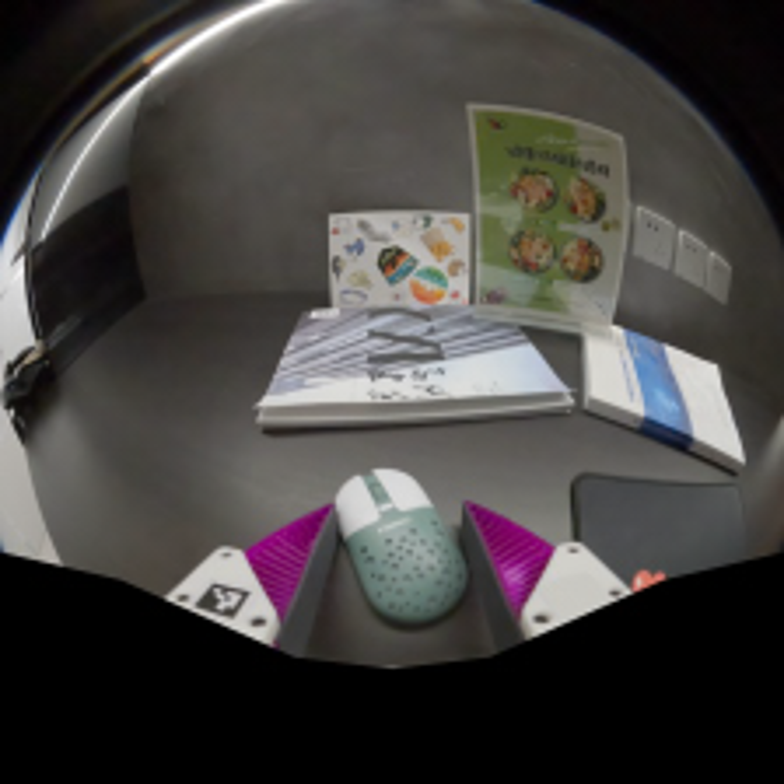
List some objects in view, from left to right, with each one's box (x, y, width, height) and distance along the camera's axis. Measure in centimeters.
- white magazine: [259, 308, 315, 122]; 32.1 cm
- white illustrated card: [329, 210, 143, 98]; 42.3 cm
- green computer mouse: [336, 469, 133, 157]; 13.2 cm
- green menu sheet: [469, 105, 161, 221]; 27.8 cm

